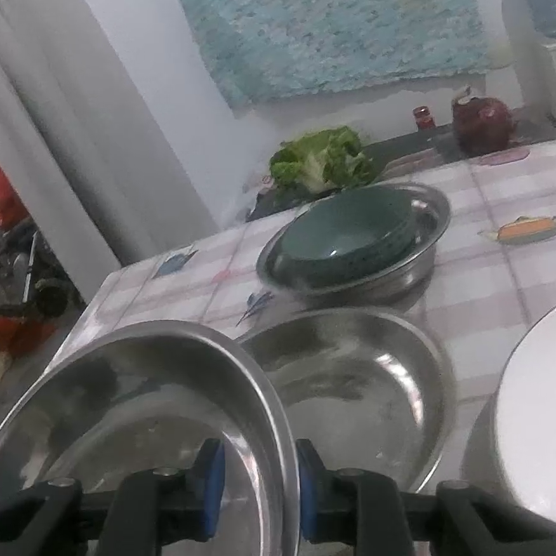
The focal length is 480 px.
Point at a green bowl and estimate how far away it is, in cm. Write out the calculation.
Position in the image: (332, 233)
Edge pixels: (277, 253), (417, 218)
Size in the image = √((417 - 277)² + (253 - 218)²) = 144 px
True size ≈ 11.3 cm
Distance from the camera = focal length × true size / size in the image = 480 × 11.3 / 144 = 37.7 cm
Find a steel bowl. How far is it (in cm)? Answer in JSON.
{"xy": [134, 402], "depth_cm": 20.6}
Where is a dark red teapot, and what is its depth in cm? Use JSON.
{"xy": [483, 122], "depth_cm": 55.6}
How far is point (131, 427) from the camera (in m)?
0.20
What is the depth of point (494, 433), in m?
0.19
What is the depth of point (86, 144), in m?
1.63
